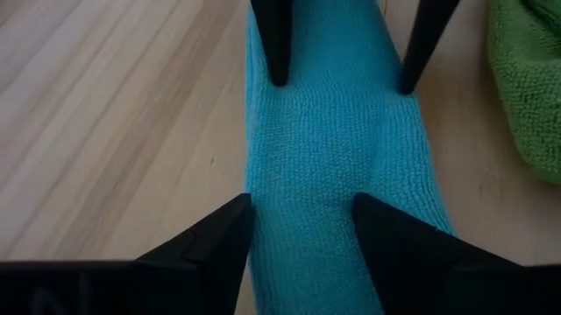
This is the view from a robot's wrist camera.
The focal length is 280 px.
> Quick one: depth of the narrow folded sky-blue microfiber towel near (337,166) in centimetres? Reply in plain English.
Estimated at 11.4cm.
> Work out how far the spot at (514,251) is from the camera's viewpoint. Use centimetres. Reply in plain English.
Somewhere near 10.0cm.
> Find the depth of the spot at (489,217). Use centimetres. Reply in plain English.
10.5cm or so.
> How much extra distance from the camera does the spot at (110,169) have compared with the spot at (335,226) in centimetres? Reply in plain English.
That's about 3.4cm.
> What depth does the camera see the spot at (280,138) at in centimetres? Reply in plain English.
It's 12.3cm away.
